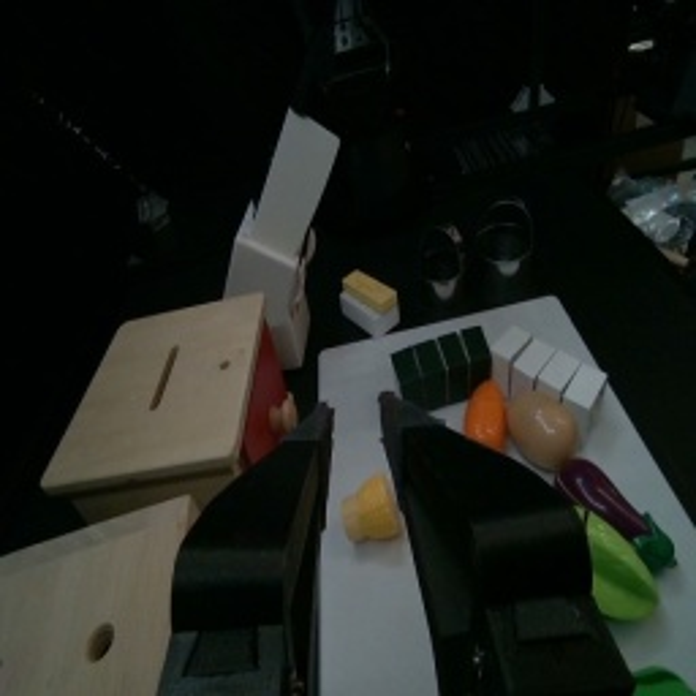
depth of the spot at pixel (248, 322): 14.5 inches.
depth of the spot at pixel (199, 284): 25.0 inches.
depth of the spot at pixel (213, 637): 2.7 inches.
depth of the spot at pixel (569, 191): 23.1 inches.
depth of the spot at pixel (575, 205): 22.2 inches.
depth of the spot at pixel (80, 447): 12.3 inches.
